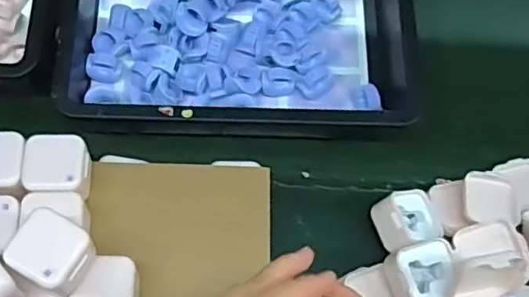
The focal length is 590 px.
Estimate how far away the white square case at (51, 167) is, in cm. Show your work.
Opposite edges: (21, 168), (91, 168)
True size ≈ 6.5 cm
Apparent size = 91 − 21 = 70 px
Distance from the camera = focal length × true size / apparent size = 590 × 6.5 / 70 = 54.8 cm
